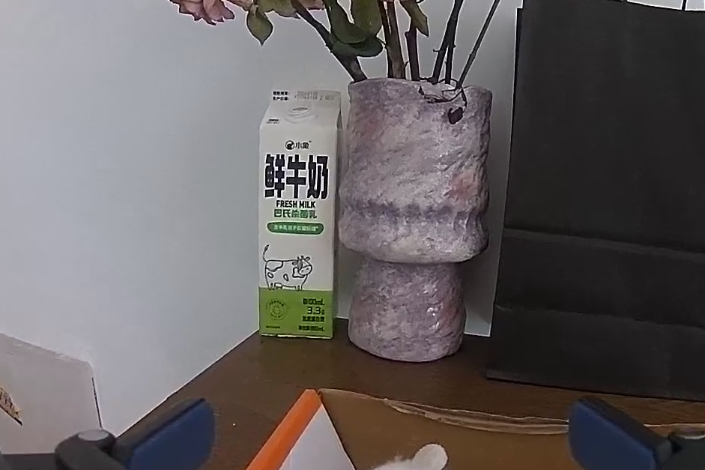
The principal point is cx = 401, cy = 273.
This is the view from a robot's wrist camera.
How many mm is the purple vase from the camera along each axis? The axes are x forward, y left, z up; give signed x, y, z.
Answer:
446, -17, 35
